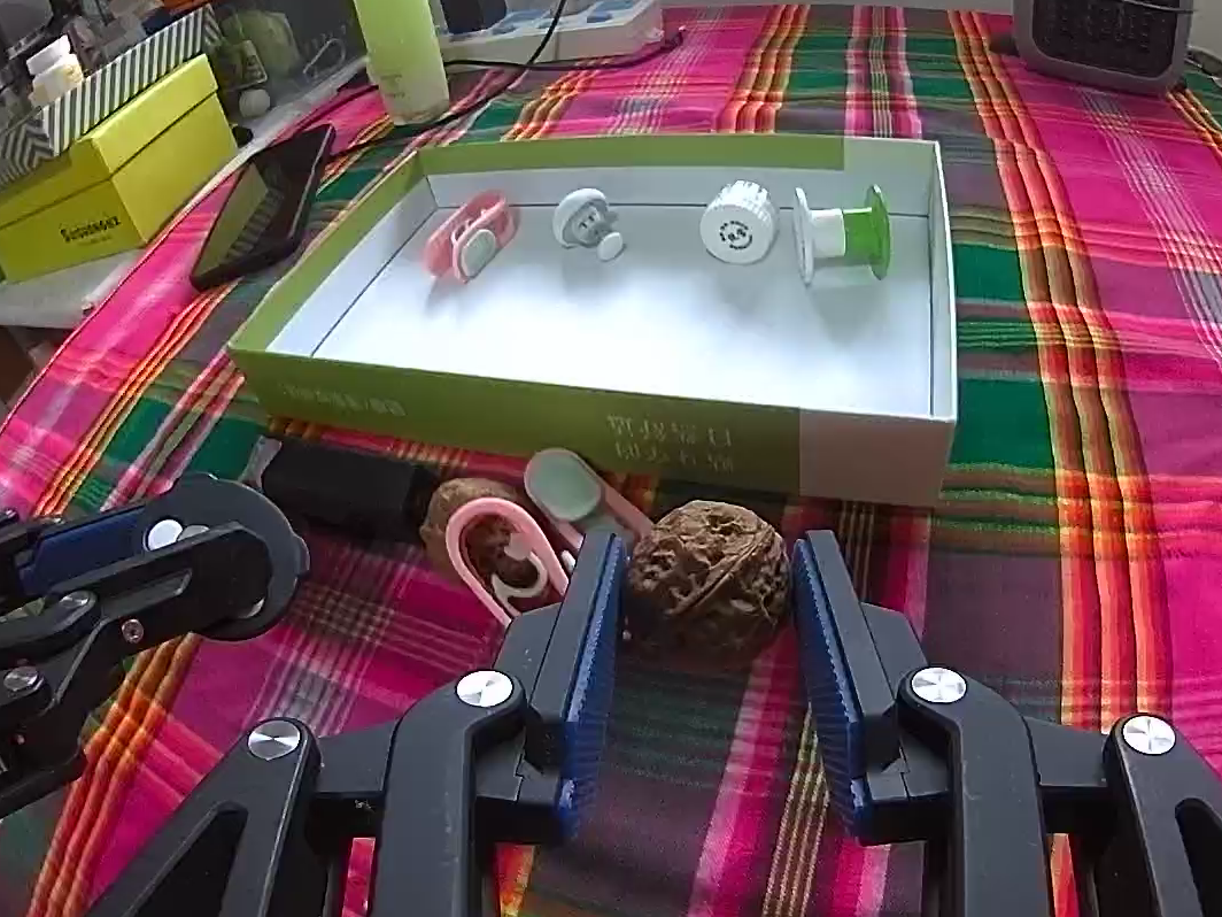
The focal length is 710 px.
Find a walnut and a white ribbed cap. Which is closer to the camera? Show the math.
Walnut: at (706, 580), depth ~ 10.9 cm
White ribbed cap: at (740, 222), depth ~ 25.6 cm
Depths: 10.9 < 25.6
Closer: walnut
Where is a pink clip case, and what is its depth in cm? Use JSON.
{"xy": [473, 233], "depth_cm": 28.3}
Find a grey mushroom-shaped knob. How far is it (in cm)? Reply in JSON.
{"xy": [587, 222], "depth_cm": 27.7}
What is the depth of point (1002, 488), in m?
0.184
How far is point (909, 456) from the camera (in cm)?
16.9
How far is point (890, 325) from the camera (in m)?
0.236
